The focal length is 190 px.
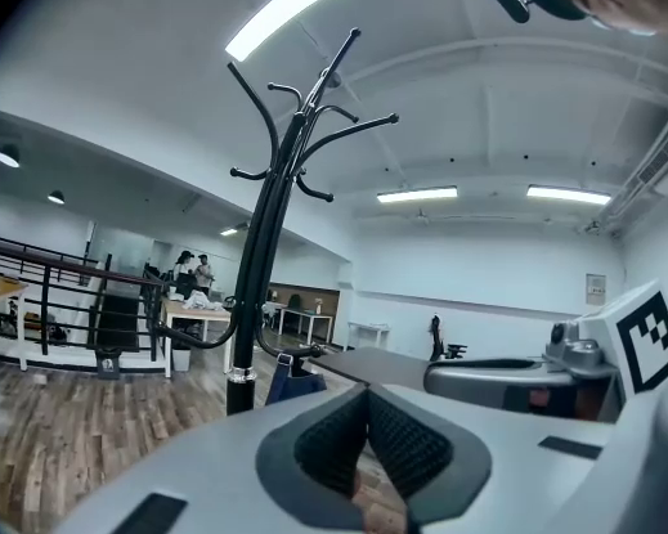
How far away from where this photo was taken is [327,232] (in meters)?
3.834

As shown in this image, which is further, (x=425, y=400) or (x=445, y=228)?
(x=445, y=228)

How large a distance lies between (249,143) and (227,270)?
154.79 inches

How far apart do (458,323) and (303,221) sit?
332.1 cm

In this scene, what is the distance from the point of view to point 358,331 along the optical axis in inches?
158.17

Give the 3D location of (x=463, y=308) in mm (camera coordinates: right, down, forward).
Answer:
(2311, 711, 2943)

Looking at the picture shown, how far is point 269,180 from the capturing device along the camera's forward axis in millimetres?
339

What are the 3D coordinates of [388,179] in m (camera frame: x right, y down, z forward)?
(0.883, -1.509, 3.106)

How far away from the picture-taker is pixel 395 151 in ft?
8.151

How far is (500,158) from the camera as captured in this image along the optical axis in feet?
6.246

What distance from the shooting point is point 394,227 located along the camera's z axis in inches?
157.81

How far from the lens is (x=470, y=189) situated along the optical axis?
2595mm

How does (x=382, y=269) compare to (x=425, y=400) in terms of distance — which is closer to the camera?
(x=425, y=400)

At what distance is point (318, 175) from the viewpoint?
11.438 ft

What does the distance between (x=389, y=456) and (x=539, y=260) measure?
4102 millimetres

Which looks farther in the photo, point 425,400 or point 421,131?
point 421,131

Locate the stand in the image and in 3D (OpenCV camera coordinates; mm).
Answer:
(260, 268), at (-121, 1, 317)

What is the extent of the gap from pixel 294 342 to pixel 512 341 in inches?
178.79
